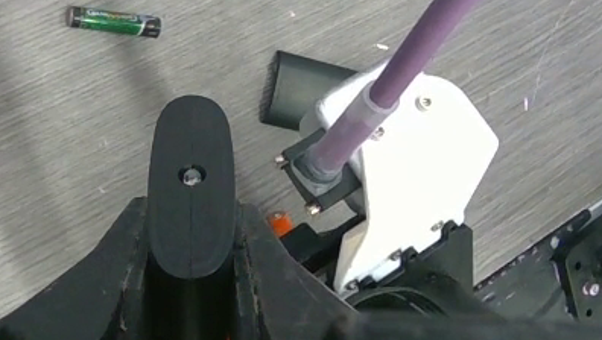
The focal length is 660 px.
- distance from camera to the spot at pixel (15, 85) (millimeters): 281
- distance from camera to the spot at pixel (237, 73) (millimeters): 339
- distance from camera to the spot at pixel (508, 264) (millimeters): 471
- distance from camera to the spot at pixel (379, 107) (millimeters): 185
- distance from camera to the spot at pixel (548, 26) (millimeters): 453
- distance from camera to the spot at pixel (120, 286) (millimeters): 90
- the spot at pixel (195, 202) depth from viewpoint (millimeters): 105
